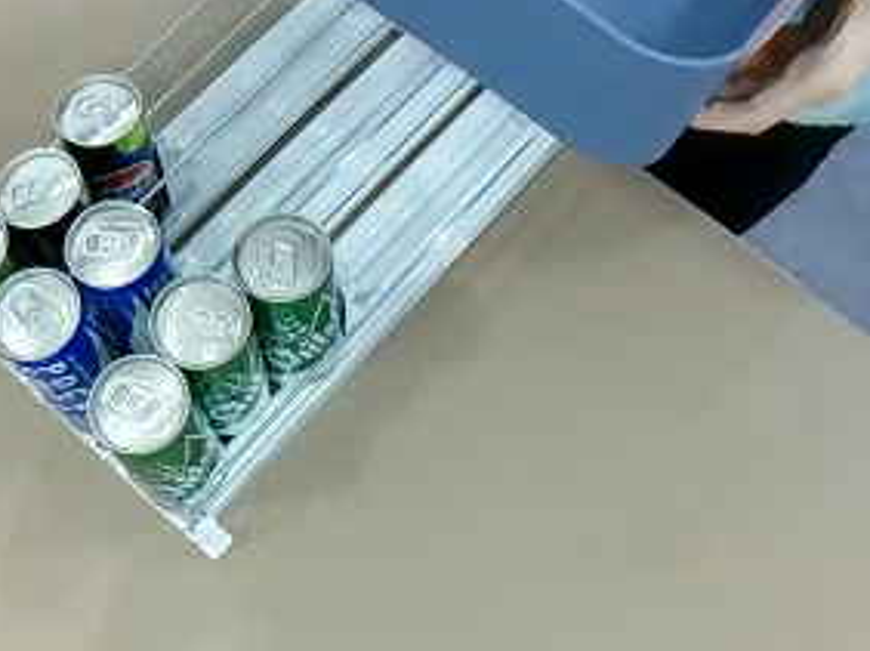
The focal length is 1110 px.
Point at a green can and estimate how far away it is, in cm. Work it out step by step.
Position in the image: (285, 260)
Opposite edges: (254, 307), (336, 281)
Apparent size = sqrt((336 - 254)^2 + (307 - 281)^2) = 86 px
Real size: about 4.4 cm
Depth = focal length * real size / apparent size = 1110 * 4.4 / 86 = 56.8 cm
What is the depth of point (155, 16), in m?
0.78
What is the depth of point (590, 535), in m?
0.65
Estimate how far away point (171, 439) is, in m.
0.54
